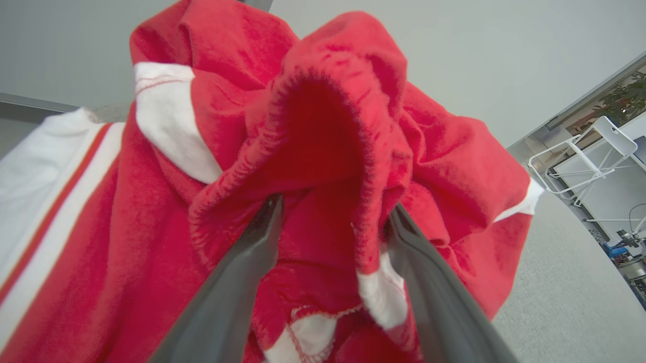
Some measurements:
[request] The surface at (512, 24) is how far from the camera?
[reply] 47.0 centimeters
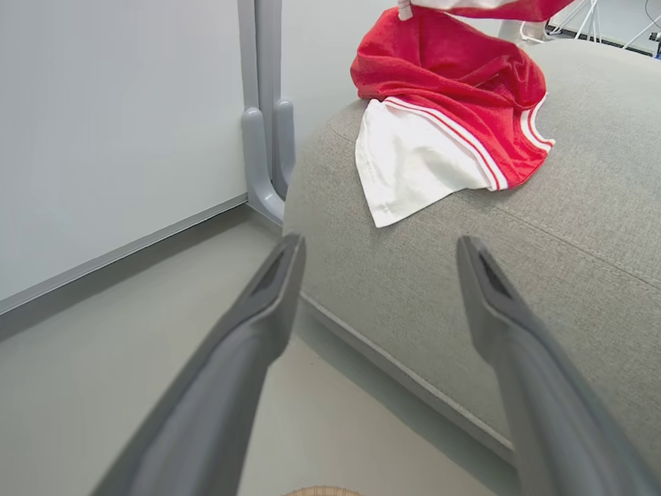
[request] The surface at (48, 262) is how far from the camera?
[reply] 55.7 centimeters
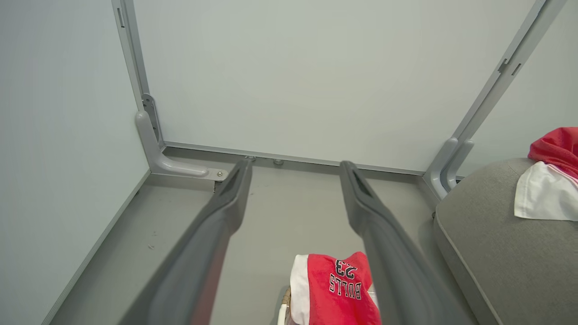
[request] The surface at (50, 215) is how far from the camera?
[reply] 32.9 centimeters
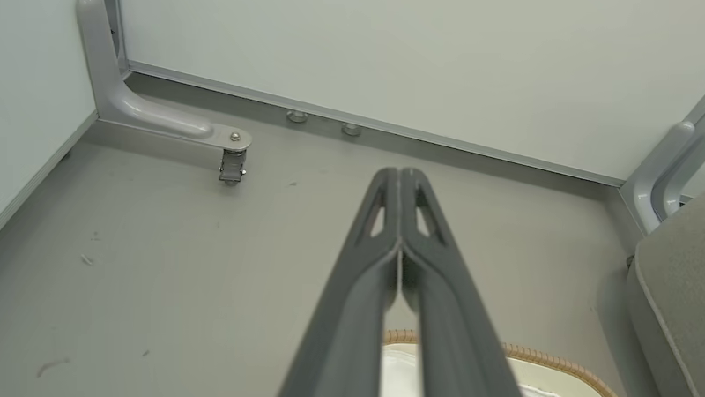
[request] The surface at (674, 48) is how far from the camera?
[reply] 63.9 centimeters
